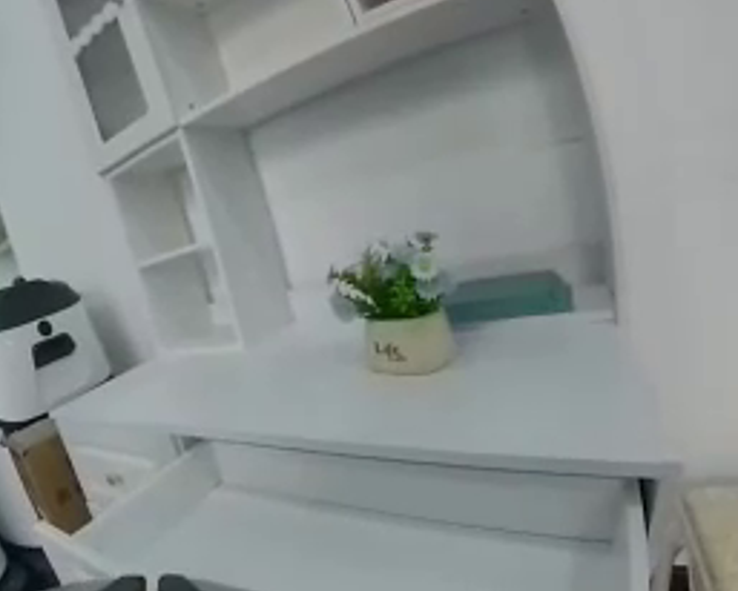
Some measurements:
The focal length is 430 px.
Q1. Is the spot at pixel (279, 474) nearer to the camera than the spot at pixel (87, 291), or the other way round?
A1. spot at pixel (279, 474)

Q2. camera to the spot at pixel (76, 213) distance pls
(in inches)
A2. 52.9

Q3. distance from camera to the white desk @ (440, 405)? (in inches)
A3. 20.6

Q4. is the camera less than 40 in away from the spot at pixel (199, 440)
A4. yes

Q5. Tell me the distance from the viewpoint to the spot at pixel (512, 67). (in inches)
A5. 33.7

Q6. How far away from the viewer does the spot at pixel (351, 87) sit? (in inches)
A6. 37.8

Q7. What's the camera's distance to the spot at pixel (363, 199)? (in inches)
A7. 40.1

